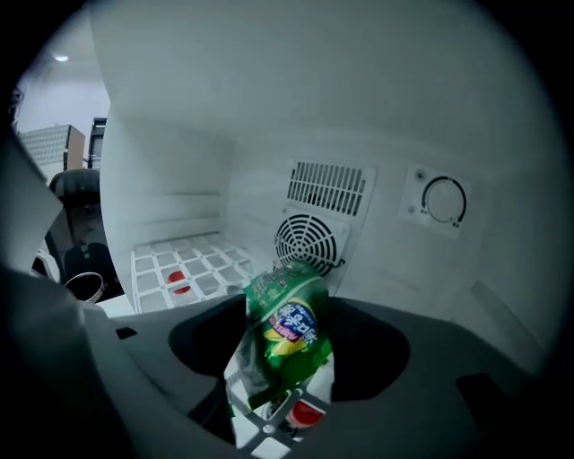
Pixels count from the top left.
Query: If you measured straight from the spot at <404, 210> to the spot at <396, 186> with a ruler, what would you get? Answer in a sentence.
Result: A straight line from the spot at <404, 210> to the spot at <396, 186> would be 2.3 cm long.
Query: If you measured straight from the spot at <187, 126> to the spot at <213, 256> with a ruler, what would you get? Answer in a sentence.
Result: A straight line from the spot at <187, 126> to the spot at <213, 256> would be 18.5 cm long.
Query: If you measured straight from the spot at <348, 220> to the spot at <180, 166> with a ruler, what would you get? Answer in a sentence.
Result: A straight line from the spot at <348, 220> to the spot at <180, 166> would be 23.0 cm long.
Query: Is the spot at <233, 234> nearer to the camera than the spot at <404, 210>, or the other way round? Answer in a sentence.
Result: For the spot at <404, 210> versus the spot at <233, 234>, closer to the camera is the spot at <404, 210>.
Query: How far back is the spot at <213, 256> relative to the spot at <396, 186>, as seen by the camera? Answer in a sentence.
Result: The spot at <213, 256> is more remote from the camera than the spot at <396, 186> by 7.5 cm.
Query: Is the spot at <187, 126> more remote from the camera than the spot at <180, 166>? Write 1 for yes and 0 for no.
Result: 0
